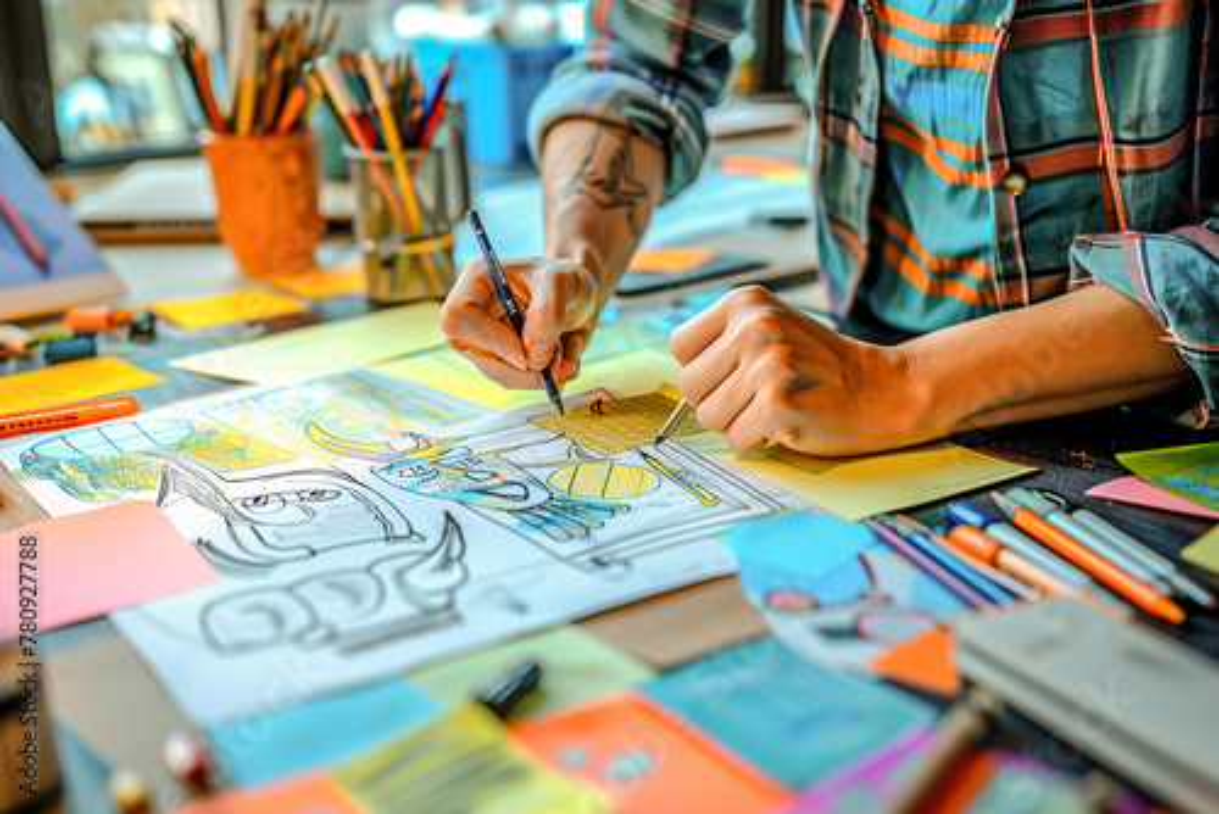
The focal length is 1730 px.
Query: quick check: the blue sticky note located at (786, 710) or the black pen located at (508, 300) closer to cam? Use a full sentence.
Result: From the camera's viewpoint, the closer of the blue sticky note located at (786, 710) and the black pen located at (508, 300) is the blue sticky note.
